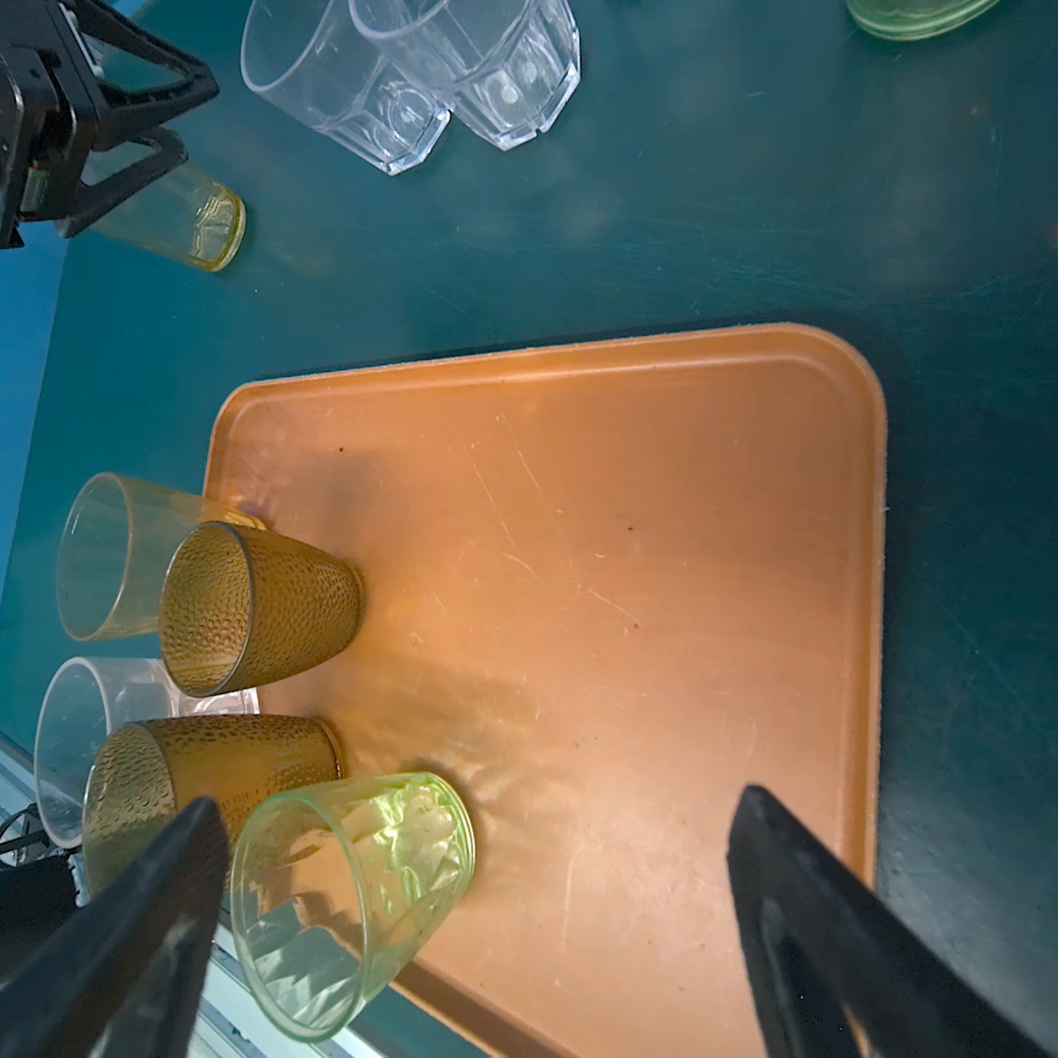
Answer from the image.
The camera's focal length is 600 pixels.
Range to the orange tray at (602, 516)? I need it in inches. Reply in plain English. The z-distance from the camera to the orange tray at (602, 516) is 9.9 inches.
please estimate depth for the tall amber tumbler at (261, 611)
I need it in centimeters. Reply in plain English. From the lens, the tall amber tumbler at (261, 611) is about 25.3 centimeters away.
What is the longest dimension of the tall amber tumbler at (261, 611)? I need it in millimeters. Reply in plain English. The overall length of the tall amber tumbler at (261, 611) works out to 94 millimeters.
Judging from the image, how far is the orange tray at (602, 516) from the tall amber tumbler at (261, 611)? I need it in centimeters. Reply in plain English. The real-world distance between the orange tray at (602, 516) and the tall amber tumbler at (261, 611) is approximately 15.0 centimeters.
